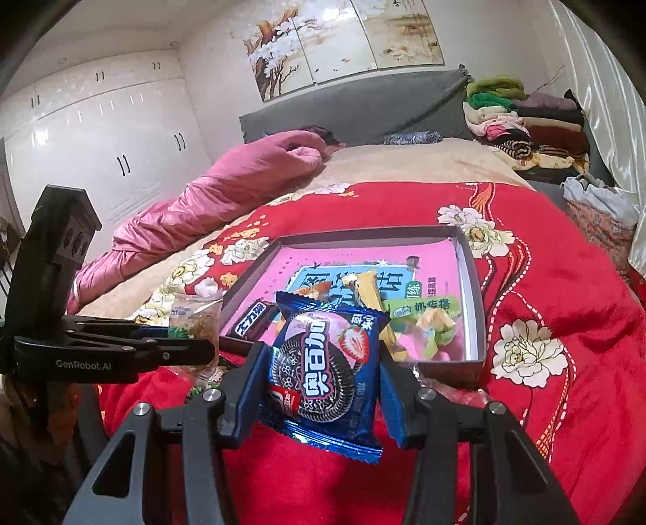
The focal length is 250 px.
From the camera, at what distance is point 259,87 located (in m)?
1.927

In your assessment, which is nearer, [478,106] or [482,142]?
[478,106]

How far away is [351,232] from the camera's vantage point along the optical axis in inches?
15.01

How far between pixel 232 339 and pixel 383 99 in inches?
83.55

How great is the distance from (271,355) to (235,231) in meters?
0.561

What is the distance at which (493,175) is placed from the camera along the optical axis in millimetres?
582

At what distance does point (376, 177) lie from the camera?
2.481ft

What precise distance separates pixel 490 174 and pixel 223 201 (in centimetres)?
89.6

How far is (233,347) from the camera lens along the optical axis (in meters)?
0.249

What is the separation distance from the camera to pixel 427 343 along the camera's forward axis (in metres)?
0.181

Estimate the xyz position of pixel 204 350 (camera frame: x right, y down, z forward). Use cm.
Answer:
(-8.0, 4.7, 15.4)

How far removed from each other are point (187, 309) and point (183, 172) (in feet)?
9.396

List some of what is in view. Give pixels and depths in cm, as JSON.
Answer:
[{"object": "blue strawberry Oreo packet", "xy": [323, 364], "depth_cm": 9.9}]

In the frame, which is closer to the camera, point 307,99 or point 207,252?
point 207,252

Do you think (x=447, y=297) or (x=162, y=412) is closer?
(x=162, y=412)

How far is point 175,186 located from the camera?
2231 millimetres

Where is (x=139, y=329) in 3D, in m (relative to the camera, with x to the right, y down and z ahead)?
(-0.150, 0.039, 0.163)

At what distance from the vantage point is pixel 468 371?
0.508ft
